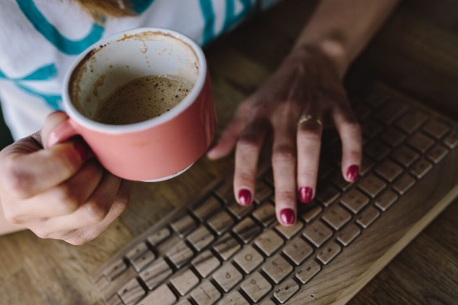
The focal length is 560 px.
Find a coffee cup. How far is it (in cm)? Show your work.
Location: (150, 135)
Edge pixels: (87, 48), (193, 162)
Apparent size = √((193 - 87)² + (162 - 48)²) = 156 px
Real size ≈ 8.8 cm
Distance from the camera = focal length × real size / apparent size = 560 × 8.8 / 156 = 31.6 cm
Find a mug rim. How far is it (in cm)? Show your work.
Location: (151, 120)
Edge pixels: (65, 110), (206, 61)
Apparent size = √((206 - 65)² + (110 - 61)²) = 149 px
Real size ≈ 7.9 cm
Distance from the camera = focal length × real size / apparent size = 560 × 7.9 / 149 = 29.7 cm
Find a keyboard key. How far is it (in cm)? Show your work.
Location: (155, 273)
Edge pixels: (145, 283), (167, 263)
Apparent size = √((167 - 145)² + (283 - 263)²) = 30 px
Real size ≈ 2.0 cm
Distance from the camera = focal length × real size / apparent size = 560 × 2.0 / 30 = 37.3 cm
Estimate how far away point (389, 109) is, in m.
0.46
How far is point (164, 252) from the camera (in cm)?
39.8
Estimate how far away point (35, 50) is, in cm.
43.4
